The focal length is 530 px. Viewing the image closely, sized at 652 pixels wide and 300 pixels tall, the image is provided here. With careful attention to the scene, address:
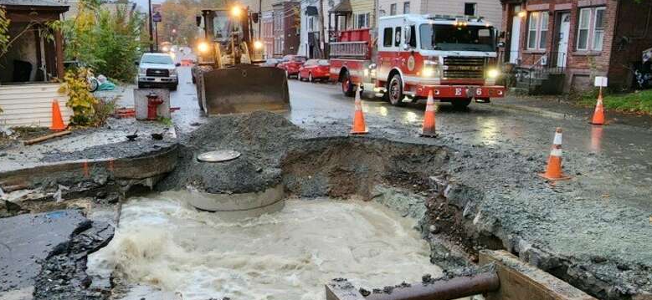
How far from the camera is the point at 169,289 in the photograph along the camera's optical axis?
570 cm

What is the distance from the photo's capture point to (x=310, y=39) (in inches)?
1761

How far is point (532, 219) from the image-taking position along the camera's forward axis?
5632mm

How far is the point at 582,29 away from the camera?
1986cm

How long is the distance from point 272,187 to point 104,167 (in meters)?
2.71

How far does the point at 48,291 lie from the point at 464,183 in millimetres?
5073

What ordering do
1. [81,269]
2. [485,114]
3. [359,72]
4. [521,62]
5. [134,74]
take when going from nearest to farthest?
1. [81,269]
2. [485,114]
3. [359,72]
4. [521,62]
5. [134,74]

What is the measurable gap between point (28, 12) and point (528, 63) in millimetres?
18523

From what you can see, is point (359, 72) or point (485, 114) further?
point (359, 72)

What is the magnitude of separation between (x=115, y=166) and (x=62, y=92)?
163 inches

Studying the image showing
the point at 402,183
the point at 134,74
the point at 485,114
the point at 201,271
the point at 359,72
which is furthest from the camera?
the point at 134,74

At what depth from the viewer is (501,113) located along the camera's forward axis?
48.1 ft

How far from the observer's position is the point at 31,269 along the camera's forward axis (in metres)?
4.96

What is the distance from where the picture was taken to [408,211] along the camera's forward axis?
8.41 m

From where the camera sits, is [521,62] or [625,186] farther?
[521,62]

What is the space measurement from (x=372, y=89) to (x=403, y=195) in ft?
31.3

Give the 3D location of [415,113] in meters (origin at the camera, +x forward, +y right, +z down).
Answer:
(14.48, 2.40, -0.99)

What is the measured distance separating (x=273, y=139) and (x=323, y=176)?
4.14ft

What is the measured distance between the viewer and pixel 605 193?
6439 mm

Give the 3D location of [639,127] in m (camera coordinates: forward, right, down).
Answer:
(11.96, 6.88, -0.49)

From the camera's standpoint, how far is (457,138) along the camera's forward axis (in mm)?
10192

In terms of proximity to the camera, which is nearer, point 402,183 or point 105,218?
point 105,218

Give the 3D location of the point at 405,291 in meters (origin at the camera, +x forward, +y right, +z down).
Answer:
(4.35, 0.65, 1.16)
